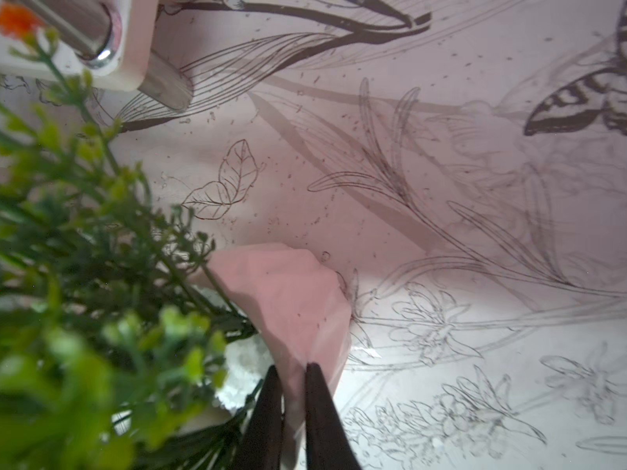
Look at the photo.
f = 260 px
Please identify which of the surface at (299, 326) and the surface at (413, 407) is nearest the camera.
the surface at (299, 326)

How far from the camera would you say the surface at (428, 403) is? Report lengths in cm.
approximately 16.6 cm

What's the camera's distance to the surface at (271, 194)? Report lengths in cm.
approximately 17.9 cm

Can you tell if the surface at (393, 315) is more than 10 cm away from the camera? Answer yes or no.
yes

